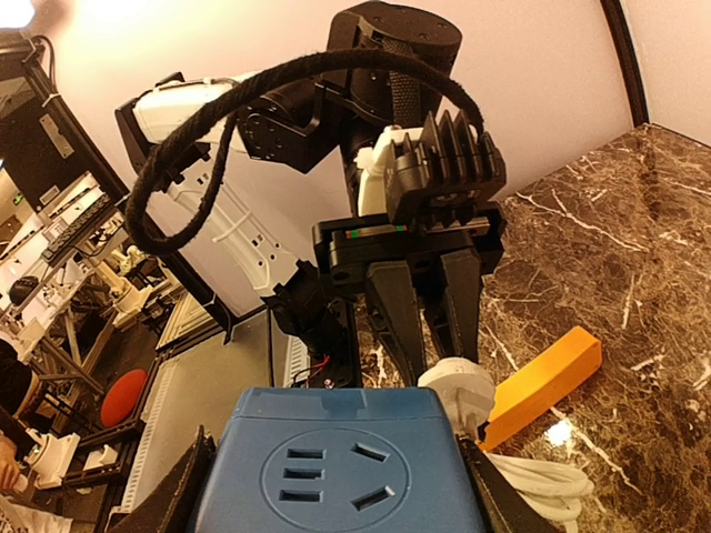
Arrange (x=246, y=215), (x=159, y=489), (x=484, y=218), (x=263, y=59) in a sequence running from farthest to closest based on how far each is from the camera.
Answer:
(x=263, y=59) → (x=246, y=215) → (x=484, y=218) → (x=159, y=489)

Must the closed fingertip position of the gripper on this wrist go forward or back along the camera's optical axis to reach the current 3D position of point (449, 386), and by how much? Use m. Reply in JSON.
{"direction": "forward", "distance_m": 0.043}

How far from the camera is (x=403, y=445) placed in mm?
80

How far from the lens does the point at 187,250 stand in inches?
28.69

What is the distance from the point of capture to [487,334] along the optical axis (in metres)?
0.45

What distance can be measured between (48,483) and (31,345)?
93.21 inches

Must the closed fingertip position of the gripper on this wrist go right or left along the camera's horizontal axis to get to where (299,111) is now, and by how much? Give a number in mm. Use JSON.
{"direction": "left", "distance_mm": 30}

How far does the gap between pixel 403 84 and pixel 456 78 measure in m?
0.51

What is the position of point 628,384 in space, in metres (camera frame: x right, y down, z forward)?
(0.282, 0.117, 0.294)

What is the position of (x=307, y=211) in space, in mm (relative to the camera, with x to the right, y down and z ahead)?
(-69, -102, 690)

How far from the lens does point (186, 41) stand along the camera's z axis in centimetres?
52.1

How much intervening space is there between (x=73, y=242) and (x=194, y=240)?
296mm

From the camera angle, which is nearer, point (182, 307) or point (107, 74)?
point (107, 74)

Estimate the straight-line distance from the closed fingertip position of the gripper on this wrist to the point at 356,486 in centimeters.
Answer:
2.6

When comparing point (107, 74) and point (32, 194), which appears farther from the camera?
point (32, 194)

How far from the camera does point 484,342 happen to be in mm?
442

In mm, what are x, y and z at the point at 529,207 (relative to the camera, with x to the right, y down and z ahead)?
(313, -102, 591)

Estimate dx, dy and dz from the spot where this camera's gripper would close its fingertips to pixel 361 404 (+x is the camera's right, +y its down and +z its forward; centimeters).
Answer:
(0.4, -1.5, 0.3)

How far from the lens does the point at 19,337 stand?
7.169 ft

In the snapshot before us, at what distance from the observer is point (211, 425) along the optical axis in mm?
580

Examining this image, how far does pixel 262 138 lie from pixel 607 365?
0.39m

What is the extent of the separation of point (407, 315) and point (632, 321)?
0.34 m

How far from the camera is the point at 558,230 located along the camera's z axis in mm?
512

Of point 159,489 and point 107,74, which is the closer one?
point 159,489

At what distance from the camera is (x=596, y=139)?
2.125ft

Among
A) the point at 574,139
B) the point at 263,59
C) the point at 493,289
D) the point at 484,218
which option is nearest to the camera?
the point at 484,218

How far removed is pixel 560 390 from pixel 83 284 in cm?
414.4
